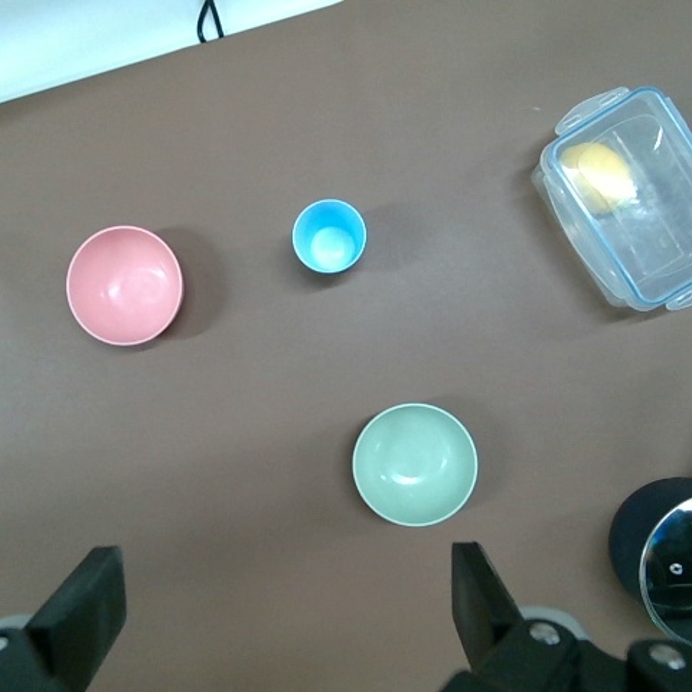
Q: width of the green bowl at 414,460? Use centimeters.
A: 13.7
Q: How wide does the blue bowl at 330,234 measure? Use centimeters.
A: 7.9
Q: How much distance separates the camera from the blue bowl at 330,234? Use centimeters.
A: 64.9
